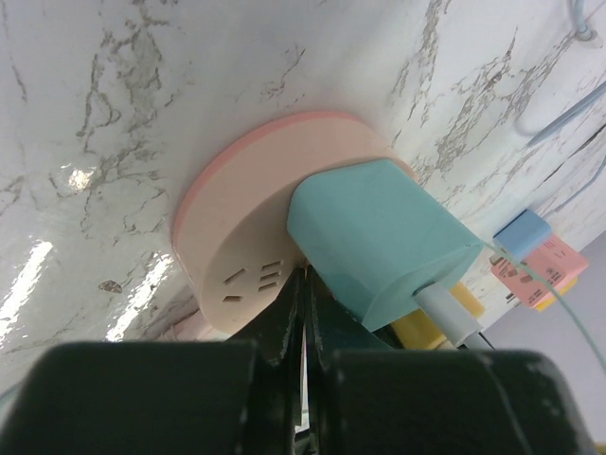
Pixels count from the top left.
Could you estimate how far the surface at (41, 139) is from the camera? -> I'd say 9.5cm.
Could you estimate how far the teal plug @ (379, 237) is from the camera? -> I'd say 9.7cm.
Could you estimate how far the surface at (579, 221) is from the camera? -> I'd say 51.3cm.
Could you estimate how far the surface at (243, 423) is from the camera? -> I'd say 3.2cm.
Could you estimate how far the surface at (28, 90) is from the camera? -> I'd say 8.6cm.
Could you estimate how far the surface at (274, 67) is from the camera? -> I'd say 11.4cm.
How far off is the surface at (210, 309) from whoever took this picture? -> Roughly 13.4cm from the viewpoint.
